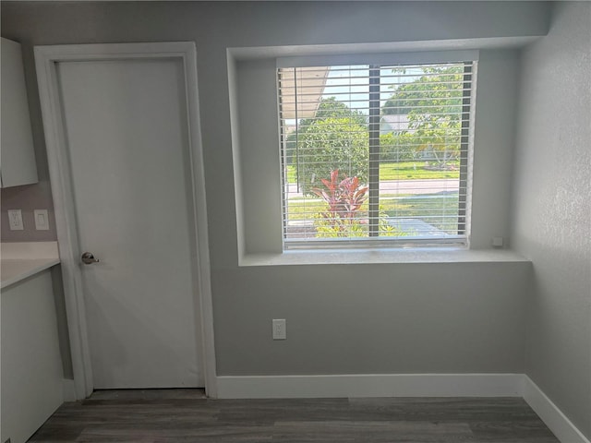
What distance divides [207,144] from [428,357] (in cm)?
181

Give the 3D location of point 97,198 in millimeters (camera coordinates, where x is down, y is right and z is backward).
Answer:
(-134, -1169, -2246)

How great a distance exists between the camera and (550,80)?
1.96m

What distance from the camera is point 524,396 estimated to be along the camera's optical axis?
227cm

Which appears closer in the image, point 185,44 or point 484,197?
point 185,44

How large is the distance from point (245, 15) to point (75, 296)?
1.90 m

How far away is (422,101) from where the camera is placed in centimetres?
235

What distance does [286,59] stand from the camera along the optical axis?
7.48 feet

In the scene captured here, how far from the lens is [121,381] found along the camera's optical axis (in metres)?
2.45

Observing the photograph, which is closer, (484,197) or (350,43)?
(350,43)

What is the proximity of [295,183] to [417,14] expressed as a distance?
1.16 meters

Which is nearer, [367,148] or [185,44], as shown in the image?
[185,44]

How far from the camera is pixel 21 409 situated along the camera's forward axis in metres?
1.97

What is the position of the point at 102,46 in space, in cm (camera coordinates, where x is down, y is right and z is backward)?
(-94, -103, -204)

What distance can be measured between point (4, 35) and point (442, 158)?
260 centimetres

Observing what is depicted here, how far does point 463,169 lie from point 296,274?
1253 mm

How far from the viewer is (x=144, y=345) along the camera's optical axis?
2.41 meters

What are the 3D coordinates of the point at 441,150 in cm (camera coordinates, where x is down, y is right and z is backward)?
(-44, 92, -240)

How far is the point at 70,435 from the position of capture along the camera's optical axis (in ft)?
6.81

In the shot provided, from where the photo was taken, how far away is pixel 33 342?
209 cm

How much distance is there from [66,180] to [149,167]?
475 mm
